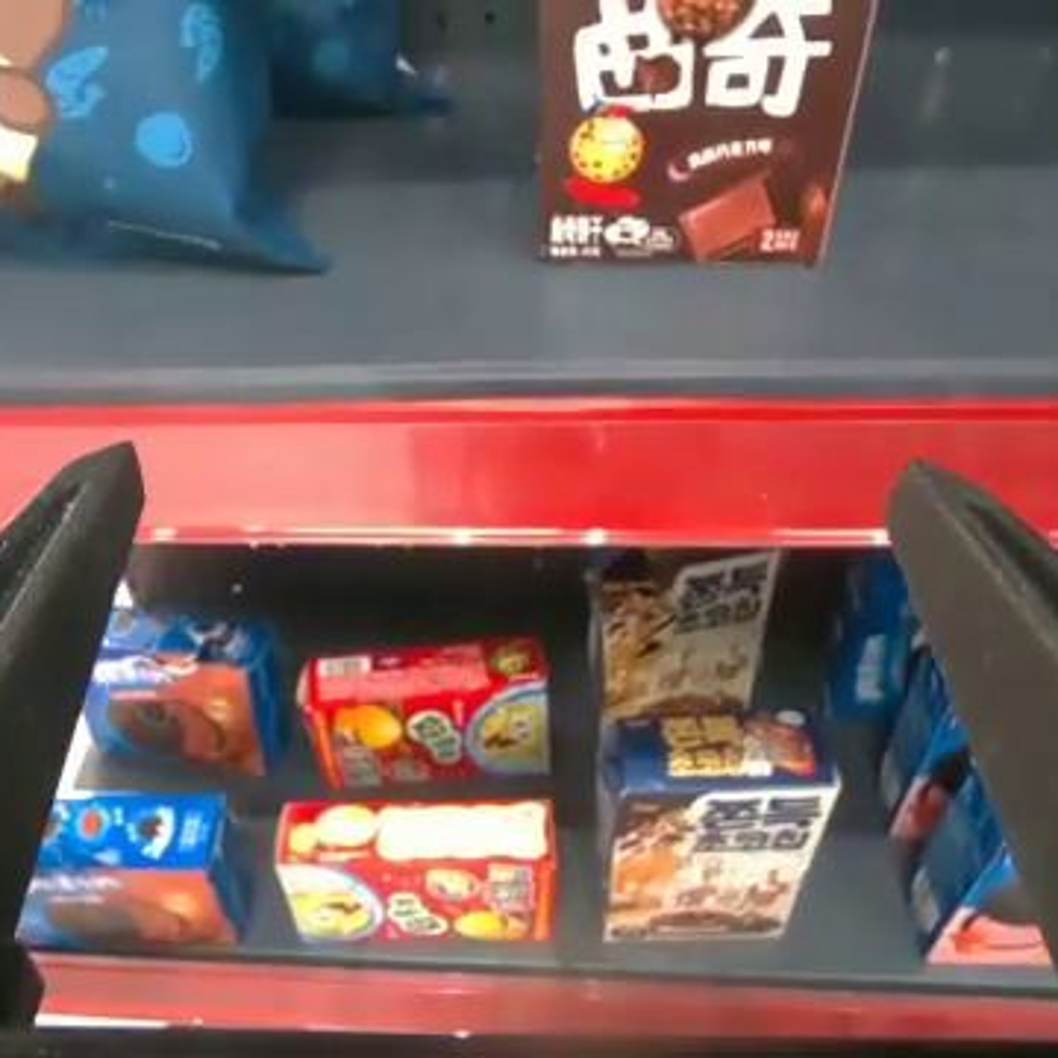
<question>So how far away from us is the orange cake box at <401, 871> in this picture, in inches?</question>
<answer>Seen from the camera, the orange cake box at <401, 871> lies at a depth of 20.8 in.</answer>
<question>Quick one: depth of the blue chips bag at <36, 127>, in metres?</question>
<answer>Along the camera's viewing axis, the blue chips bag at <36, 127> is 0.295 m out.</answer>
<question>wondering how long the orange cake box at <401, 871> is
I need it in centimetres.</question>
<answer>Taking its longest dimension, the orange cake box at <401, 871> measures about 15.1 cm.</answer>
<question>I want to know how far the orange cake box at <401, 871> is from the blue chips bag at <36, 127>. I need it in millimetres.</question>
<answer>A string stretched from the orange cake box at <401, 871> to the blue chips bag at <36, 127> would measure 401 mm.</answer>
